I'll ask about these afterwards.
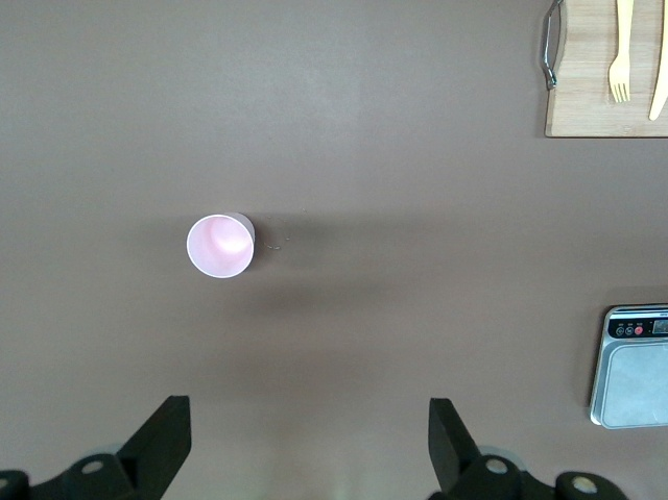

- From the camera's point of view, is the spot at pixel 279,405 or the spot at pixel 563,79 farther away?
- Depth comparison of the spot at pixel 563,79 and the spot at pixel 279,405: the farther is the spot at pixel 279,405.
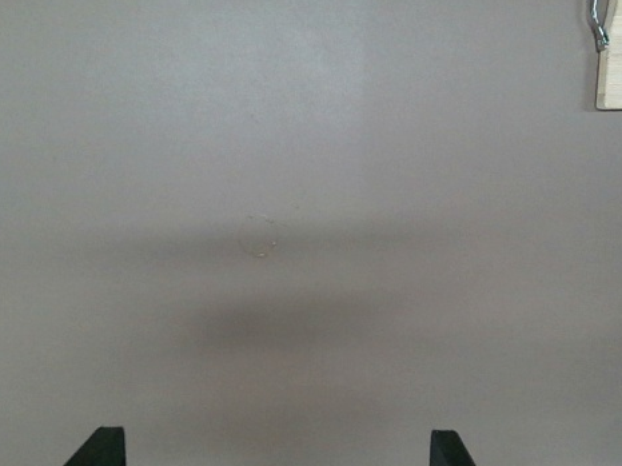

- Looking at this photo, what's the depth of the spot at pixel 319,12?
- In this image, the depth of the spot at pixel 319,12 is roughly 51.5 cm.
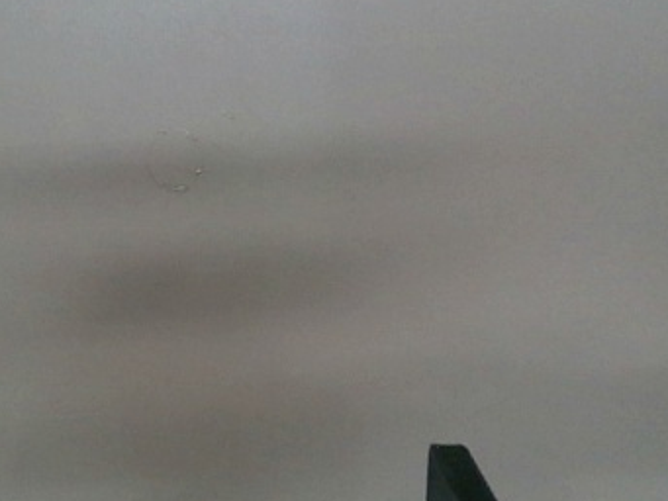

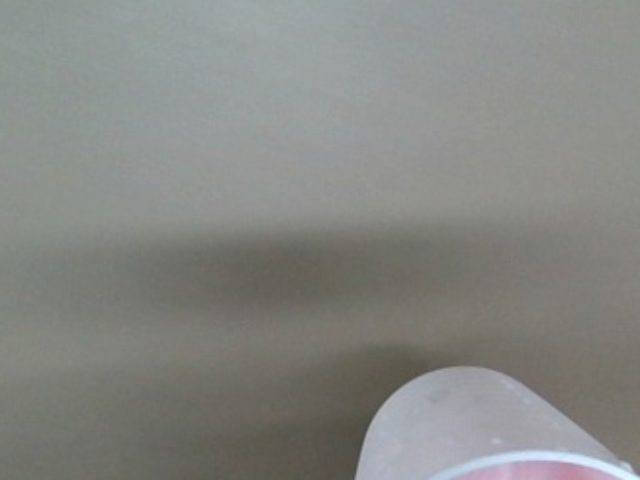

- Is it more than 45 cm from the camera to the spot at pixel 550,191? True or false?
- False.
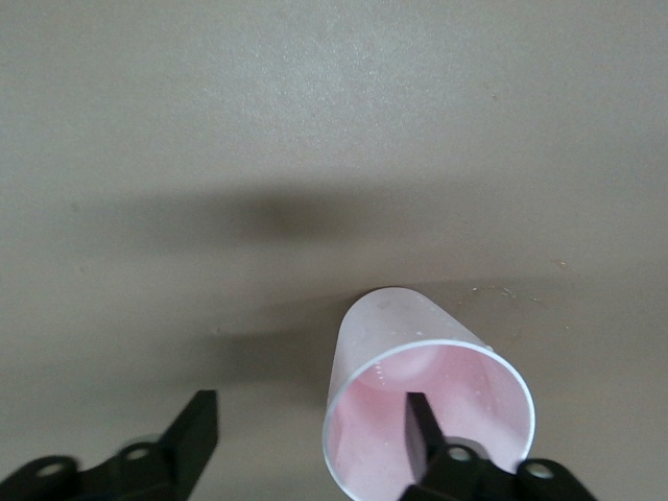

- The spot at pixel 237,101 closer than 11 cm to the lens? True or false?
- False.
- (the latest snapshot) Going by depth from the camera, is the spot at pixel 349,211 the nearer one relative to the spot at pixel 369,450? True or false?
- False.
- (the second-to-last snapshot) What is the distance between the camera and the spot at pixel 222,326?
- The spot at pixel 222,326 appears at a camera distance of 30.1 cm.
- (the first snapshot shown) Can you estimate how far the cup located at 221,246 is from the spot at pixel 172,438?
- The vector from the spot at pixel 172,438 to the cup located at 221,246 has a length of 41.8 cm.
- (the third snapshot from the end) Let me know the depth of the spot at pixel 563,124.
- The spot at pixel 563,124 lies at roughly 58.2 cm from the camera.
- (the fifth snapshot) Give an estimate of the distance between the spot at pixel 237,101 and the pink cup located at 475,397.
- Measured in 3D, the distance from the spot at pixel 237,101 to the pink cup located at 475,397 is 17.0 cm.
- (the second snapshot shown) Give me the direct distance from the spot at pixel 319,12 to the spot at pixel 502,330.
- The Euclidean distance from the spot at pixel 319,12 to the spot at pixel 502,330 measures 40.0 cm.
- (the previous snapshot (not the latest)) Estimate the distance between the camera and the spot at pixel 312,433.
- From where the picture was taken, the spot at pixel 312,433 is about 30.9 cm away.
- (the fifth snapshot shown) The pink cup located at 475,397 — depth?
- Relative to the camera, the pink cup located at 475,397 sits at a depth of 17.7 cm.
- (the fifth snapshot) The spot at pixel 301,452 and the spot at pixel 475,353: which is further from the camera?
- Depth comparison of the spot at pixel 301,452 and the spot at pixel 475,353: the farther is the spot at pixel 301,452.
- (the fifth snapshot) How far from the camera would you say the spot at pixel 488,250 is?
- The spot at pixel 488,250 appears at a camera distance of 21.1 cm.
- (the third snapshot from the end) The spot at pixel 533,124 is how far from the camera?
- Seen from the camera, the spot at pixel 533,124 lies at a depth of 57.8 cm.
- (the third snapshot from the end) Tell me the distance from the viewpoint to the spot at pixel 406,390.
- The camera is separated from the spot at pixel 406,390 by 62.9 cm.
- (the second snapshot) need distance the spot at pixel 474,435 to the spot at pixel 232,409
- Straight-line distance, the spot at pixel 474,435 to the spot at pixel 232,409: 29.2 cm.
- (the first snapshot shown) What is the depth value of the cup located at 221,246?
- Along the camera's viewing axis, the cup located at 221,246 is 53.5 cm out.
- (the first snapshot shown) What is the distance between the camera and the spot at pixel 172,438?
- The z-distance from the camera to the spot at pixel 172,438 is 13.5 cm.
